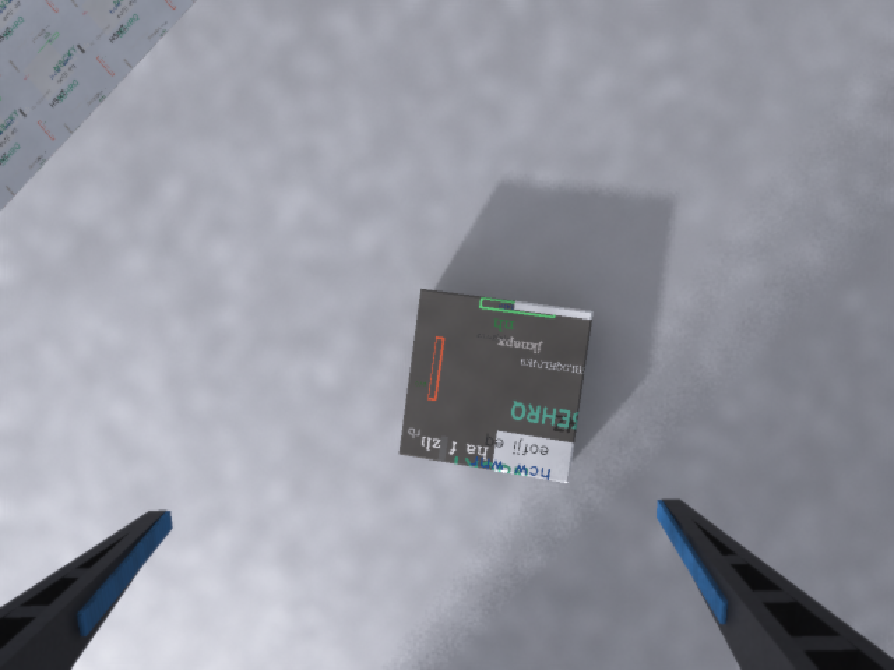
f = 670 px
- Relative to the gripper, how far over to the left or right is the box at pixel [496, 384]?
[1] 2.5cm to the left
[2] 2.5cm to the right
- 2
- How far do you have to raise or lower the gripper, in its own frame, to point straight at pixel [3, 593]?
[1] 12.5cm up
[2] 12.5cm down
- 2
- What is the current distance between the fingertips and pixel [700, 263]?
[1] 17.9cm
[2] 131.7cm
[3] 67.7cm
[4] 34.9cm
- 1
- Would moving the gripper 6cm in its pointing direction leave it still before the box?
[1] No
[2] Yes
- 2
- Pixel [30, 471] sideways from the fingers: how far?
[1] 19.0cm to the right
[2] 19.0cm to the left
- 2
